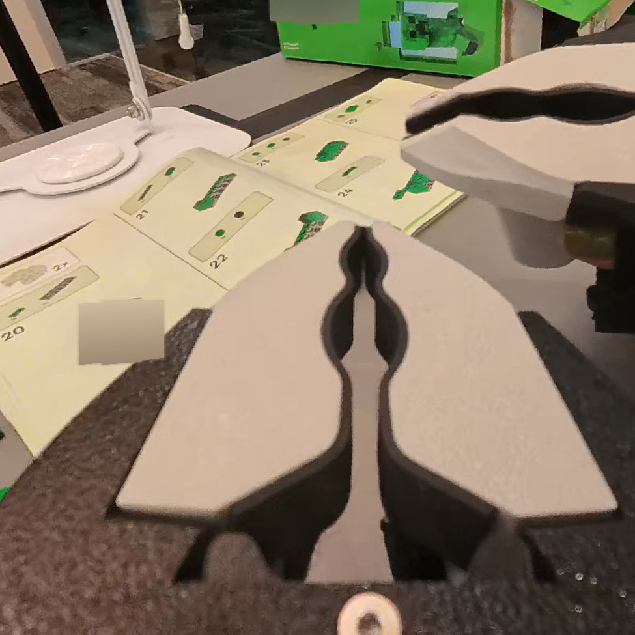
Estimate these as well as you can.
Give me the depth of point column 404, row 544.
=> I'd say 6.7 in.
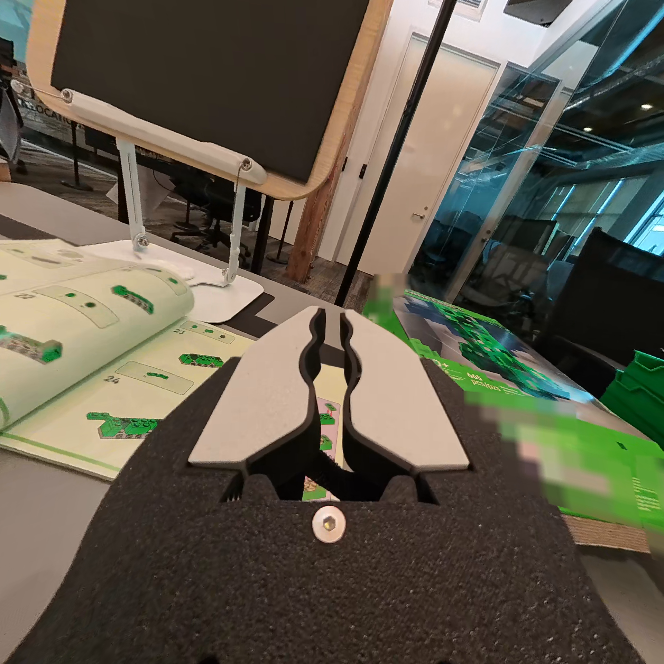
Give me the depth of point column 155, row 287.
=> I'd say 10.0 in.
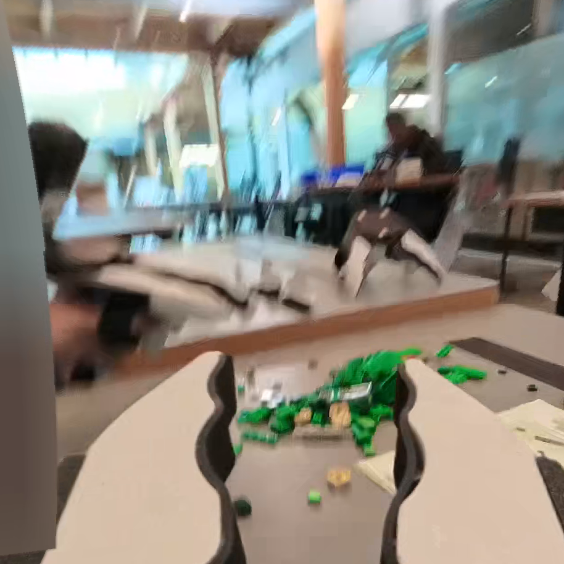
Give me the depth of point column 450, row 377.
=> I'd say 17.9 in.
